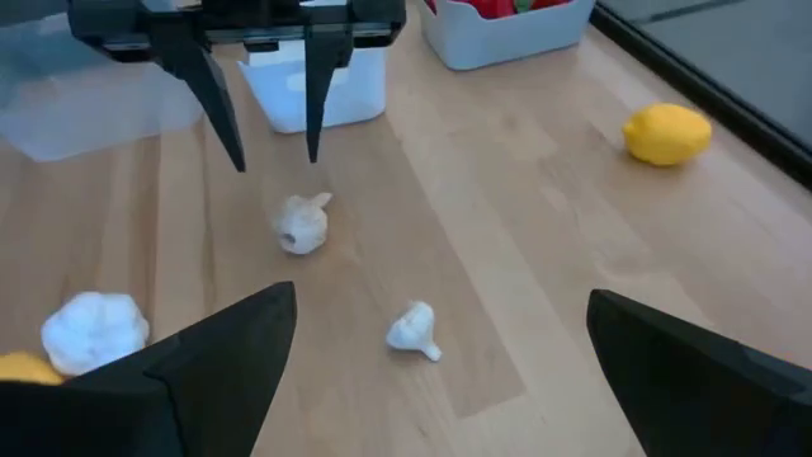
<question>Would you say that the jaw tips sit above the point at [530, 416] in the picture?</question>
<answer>Yes.</answer>
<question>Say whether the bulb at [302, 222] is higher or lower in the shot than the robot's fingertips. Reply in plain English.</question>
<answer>In the shot, the bulb at [302, 222] appears higher than the robot's fingertips.</answer>
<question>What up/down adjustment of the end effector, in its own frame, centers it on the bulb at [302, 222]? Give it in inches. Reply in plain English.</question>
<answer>The TCP, moving up or down in the end effector's frame to center on the bulb at [302, 222], needs to go 2 in down.</answer>
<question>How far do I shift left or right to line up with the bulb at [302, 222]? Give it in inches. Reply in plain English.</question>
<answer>The off-center distance of the bulb at [302, 222] from the gripper centerline is 4 in to the left.</answer>
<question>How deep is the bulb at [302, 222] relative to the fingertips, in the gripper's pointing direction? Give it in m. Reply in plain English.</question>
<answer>The forward offset of the bulb at [302, 222] from the gripper's fingertips along the gripper's axis is 0.19 m.</answer>
